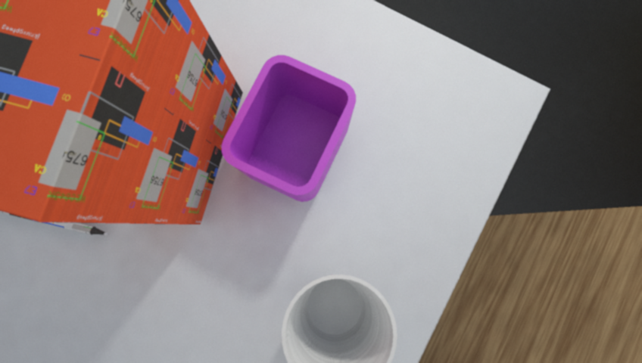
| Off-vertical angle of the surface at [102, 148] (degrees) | 0 |
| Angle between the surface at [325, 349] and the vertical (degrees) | 9 |
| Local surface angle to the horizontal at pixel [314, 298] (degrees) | 1 |
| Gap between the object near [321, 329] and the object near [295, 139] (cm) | 7.1 |
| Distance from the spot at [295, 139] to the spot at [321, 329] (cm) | 20.7 |
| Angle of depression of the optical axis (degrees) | 82 |
